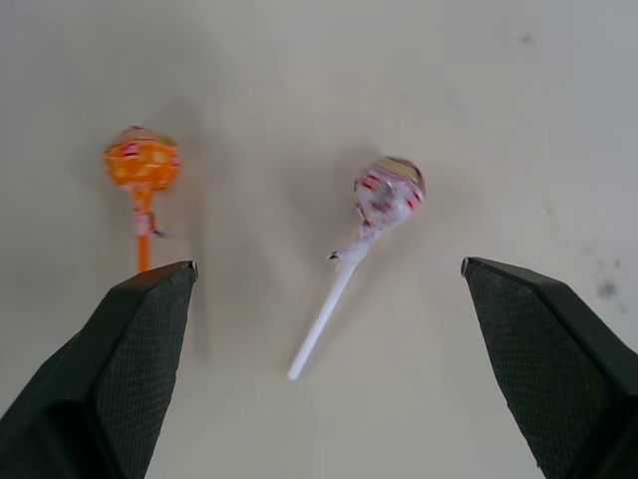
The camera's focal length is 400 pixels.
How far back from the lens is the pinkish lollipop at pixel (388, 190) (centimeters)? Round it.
approximately 13 cm
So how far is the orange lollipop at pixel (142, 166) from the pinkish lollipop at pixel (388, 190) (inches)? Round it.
approximately 3 in
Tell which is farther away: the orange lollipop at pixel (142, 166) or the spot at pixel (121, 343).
the orange lollipop at pixel (142, 166)
